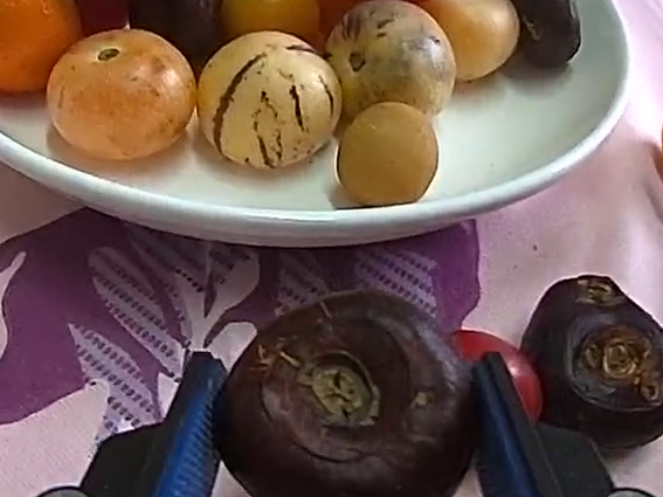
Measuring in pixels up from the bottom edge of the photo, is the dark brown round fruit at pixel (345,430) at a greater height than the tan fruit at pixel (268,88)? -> no
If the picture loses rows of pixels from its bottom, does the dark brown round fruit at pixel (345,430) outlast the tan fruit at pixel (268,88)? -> no
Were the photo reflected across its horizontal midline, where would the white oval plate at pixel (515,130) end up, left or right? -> right
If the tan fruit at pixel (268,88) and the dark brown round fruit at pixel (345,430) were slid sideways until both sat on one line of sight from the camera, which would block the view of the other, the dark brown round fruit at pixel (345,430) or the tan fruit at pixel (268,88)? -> the dark brown round fruit
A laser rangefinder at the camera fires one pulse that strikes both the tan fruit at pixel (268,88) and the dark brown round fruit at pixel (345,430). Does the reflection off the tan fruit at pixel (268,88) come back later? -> yes
